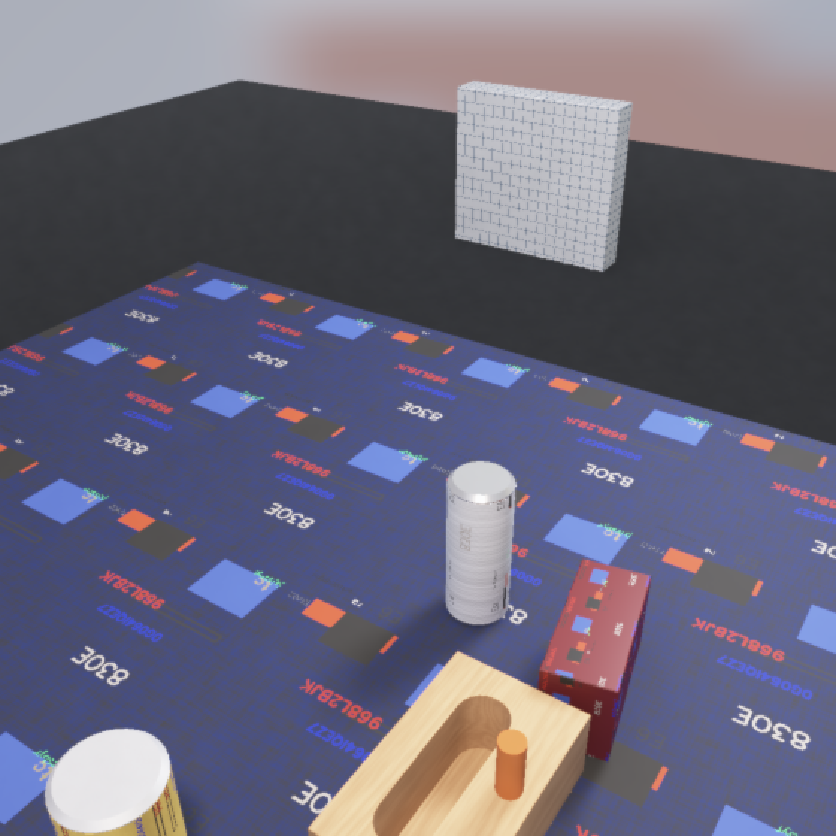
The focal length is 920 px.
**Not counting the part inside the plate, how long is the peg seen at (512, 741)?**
0.043 metres

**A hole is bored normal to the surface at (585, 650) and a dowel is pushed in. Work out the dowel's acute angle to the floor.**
90°

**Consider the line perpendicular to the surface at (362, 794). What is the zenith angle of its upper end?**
0°

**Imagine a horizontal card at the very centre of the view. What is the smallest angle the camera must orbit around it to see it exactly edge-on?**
32°

